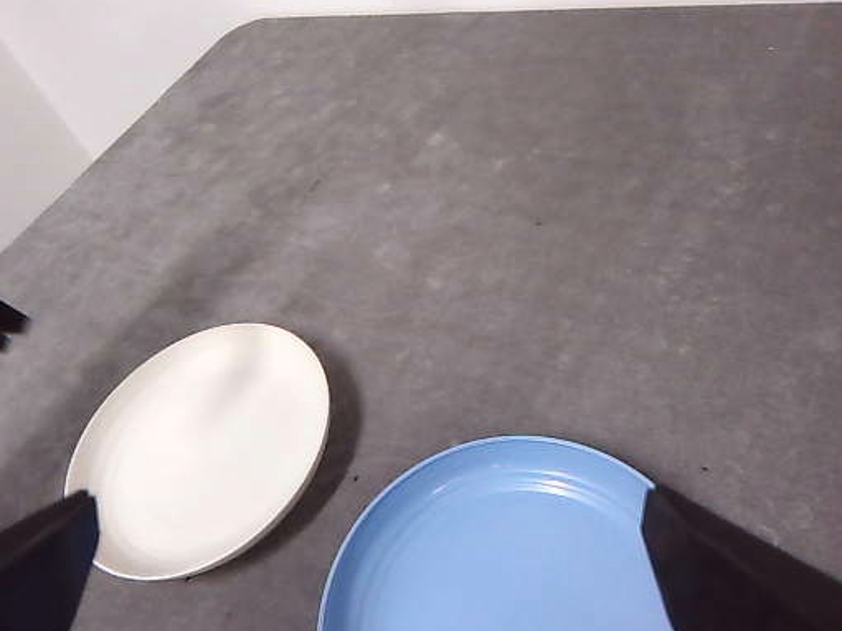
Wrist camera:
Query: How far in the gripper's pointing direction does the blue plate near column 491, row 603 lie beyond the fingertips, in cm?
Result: 20.9 centimetres.
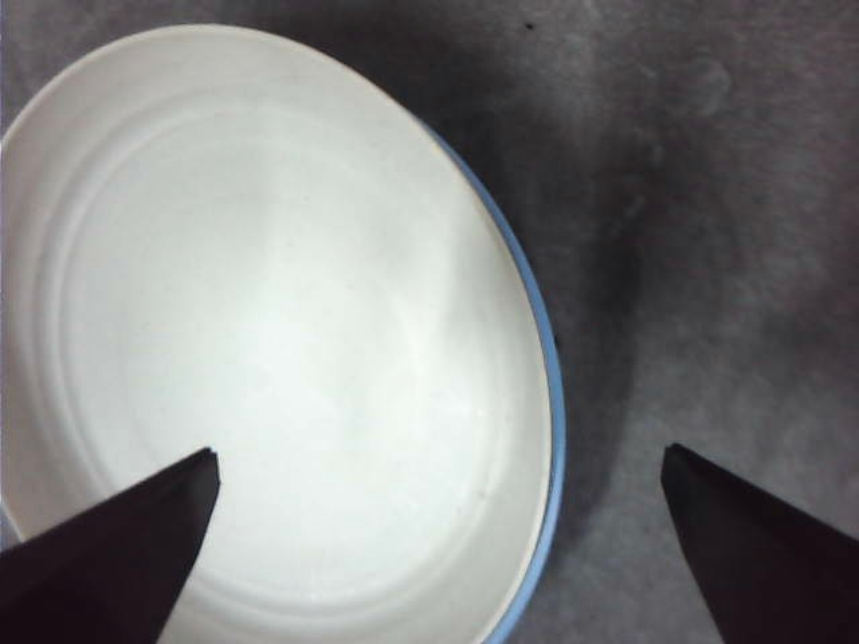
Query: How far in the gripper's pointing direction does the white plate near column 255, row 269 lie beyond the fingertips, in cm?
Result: 9.3 centimetres.
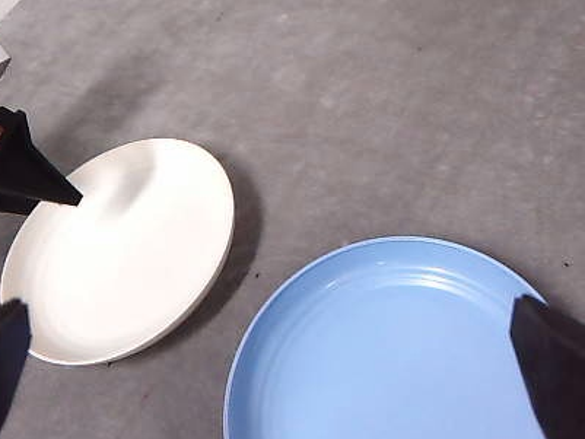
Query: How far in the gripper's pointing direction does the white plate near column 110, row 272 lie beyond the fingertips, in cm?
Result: 34.7 centimetres.
